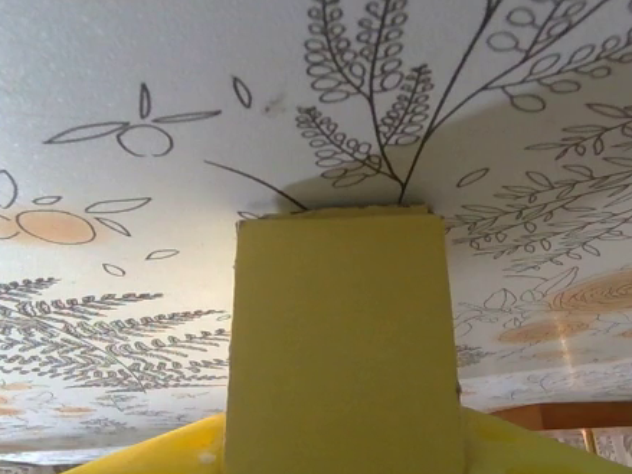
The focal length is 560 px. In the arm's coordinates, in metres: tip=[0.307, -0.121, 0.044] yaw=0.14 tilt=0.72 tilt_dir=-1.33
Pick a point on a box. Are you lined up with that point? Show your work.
Box: pixel (339, 360)
Where the gripper would land if lowered vertically: (327, 259)
Offset right in the image ≈ 0.000 m
Offset up in the image ≈ 0.024 m (as if seen from straight overhead; perspective puts the point's pixel below the landing spot)
Image right, in the arm's axes = (cos(yaw), sin(yaw)) = (cos(0.14), sin(0.14)) = (0.990, 0.140)
Image up, in the arm's axes = (-sin(yaw), cos(yaw)) = (-0.140, 0.990)
Move = offset right × image right + offset up × image up = 0.000 × (0.990, 0.140) + 0.024 × (-0.140, 0.990) = (-0.003, 0.024) m
Target = tip + move = (0.307, -0.121) + (-0.003, 0.024) = (0.304, -0.097) m
Length of the move = √((-0.003)² + 0.024²) = 0.024 m
Lined up (within 0.02 m)? 0.024 ≥ 0.02, so no
